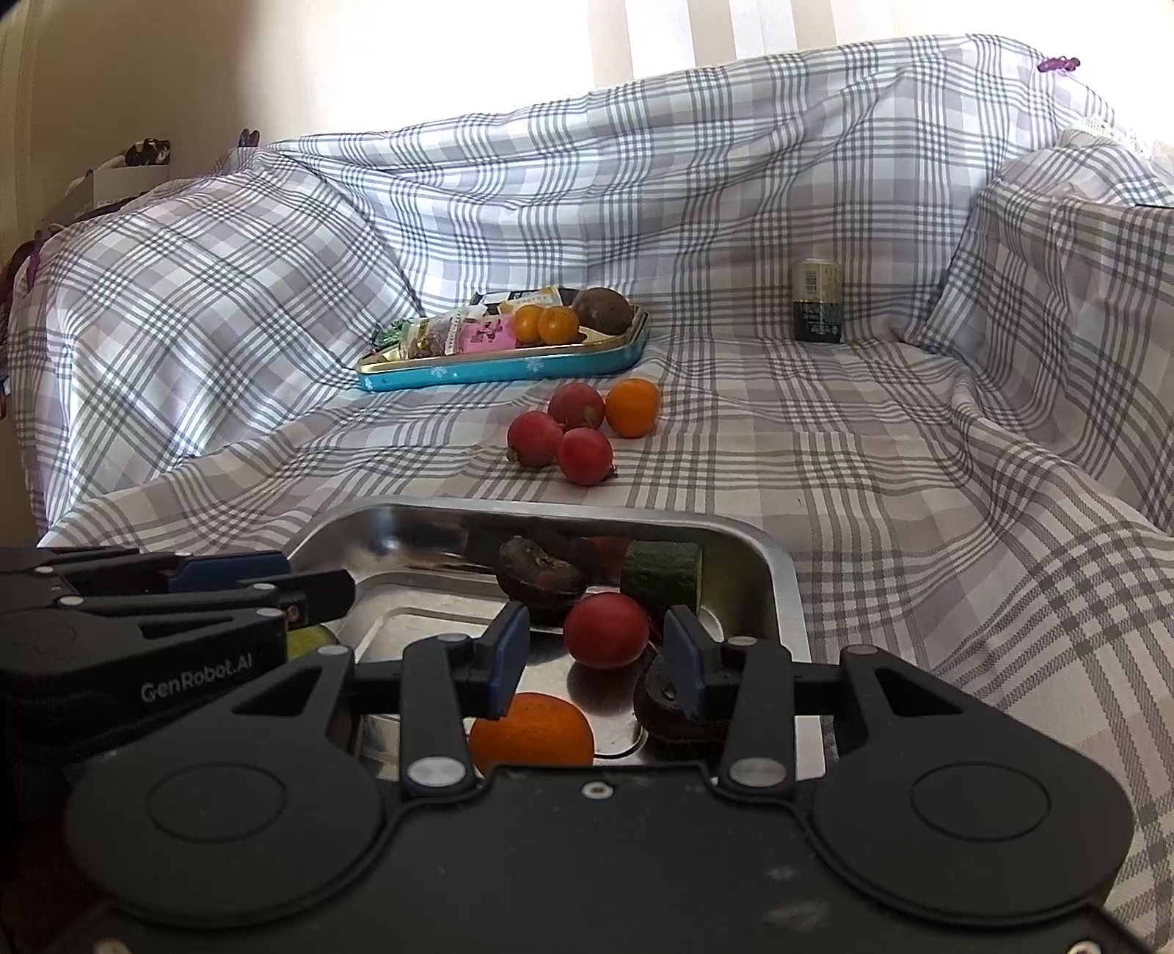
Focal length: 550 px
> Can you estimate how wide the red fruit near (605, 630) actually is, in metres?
0.035 m, roughly.
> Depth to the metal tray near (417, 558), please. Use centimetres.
Somewhere near 28.9 cm.
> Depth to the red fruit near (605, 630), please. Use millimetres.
Around 215 mm.
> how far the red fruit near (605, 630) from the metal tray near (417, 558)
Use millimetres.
It comes to 128 mm.
